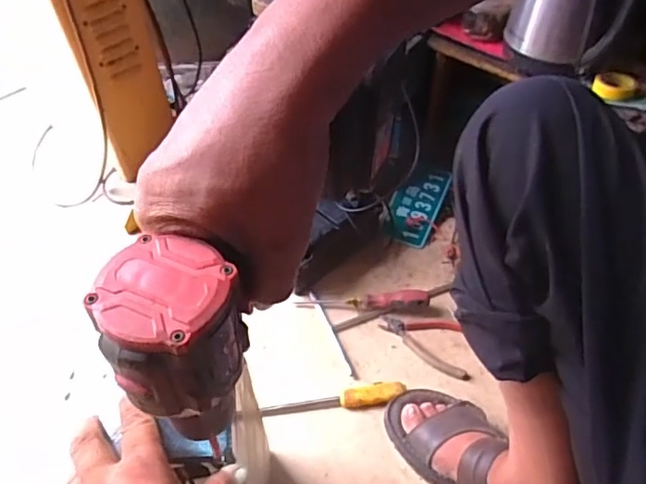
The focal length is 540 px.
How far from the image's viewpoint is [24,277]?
1.01m

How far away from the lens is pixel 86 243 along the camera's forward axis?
1.03 metres

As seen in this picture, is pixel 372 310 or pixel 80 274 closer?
pixel 372 310

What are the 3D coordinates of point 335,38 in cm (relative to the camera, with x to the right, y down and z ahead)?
(0.5, -8.4, 22.0)

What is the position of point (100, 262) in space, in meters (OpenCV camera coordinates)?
(-0.417, 0.038, 1.004)

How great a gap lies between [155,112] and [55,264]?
1.127 feet

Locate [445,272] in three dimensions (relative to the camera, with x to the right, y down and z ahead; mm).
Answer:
(218, 54, 954)

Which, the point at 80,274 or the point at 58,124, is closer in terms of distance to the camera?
the point at 80,274

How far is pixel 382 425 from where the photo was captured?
75.5 centimetres

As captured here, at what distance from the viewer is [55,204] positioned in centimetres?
110.5

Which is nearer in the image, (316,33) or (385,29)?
(316,33)

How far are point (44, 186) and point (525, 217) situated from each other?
1046 mm

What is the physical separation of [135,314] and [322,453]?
23.16 inches

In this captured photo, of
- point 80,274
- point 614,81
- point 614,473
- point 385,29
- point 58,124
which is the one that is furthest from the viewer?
point 58,124

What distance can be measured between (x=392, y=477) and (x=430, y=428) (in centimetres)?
8.7

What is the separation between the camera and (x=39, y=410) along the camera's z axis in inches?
31.70

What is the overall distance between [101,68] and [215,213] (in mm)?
798

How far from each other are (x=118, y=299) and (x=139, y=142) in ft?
2.90

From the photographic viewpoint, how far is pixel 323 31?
218 mm

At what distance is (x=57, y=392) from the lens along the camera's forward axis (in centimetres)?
81.7

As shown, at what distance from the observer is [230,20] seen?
52.09 inches

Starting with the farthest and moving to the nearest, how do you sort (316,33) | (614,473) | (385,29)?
1. (614,473)
2. (385,29)
3. (316,33)

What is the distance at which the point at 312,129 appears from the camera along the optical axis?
0.769ft
